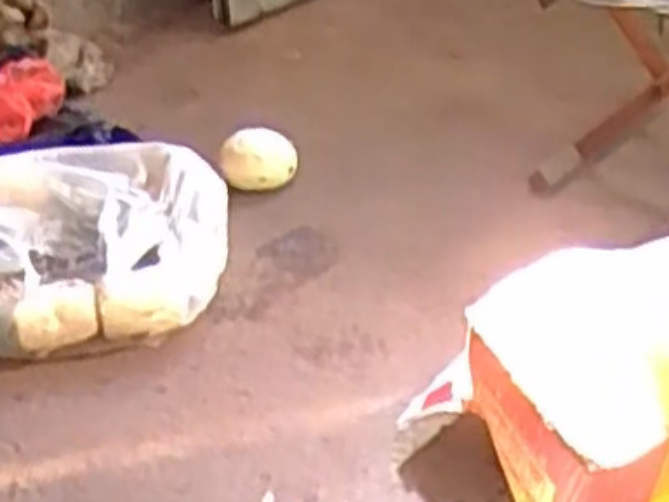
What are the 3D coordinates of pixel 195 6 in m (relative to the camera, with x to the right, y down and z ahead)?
(-0.262, -0.463, 2.204)

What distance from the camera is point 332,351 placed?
1270mm

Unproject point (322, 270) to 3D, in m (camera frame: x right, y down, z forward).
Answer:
(-0.014, 0.022, 1.380)

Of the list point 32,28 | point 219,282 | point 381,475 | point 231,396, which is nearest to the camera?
point 381,475

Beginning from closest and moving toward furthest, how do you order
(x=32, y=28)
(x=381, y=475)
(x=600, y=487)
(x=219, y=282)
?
(x=600, y=487)
(x=381, y=475)
(x=219, y=282)
(x=32, y=28)

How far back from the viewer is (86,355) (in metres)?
1.30

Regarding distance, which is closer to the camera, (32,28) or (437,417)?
(437,417)

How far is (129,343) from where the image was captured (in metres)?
1.30

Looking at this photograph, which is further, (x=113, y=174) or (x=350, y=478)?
(x=113, y=174)

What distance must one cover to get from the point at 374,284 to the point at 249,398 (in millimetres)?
257

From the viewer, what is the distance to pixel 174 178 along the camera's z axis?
1468mm

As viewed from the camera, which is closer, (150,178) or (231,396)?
(231,396)

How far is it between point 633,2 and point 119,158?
67.8 centimetres

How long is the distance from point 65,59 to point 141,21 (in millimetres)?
259

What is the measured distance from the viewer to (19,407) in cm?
124.1

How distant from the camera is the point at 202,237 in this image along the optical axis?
4.585ft

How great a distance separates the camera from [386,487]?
1.08m

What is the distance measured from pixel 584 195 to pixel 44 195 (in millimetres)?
680

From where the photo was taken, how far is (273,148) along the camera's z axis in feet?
5.24

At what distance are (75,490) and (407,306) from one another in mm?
422

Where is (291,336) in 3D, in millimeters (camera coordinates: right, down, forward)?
(-47, 93, 1287)

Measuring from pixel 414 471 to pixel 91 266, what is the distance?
50.2 centimetres

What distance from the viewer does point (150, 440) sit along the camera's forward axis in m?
1.17
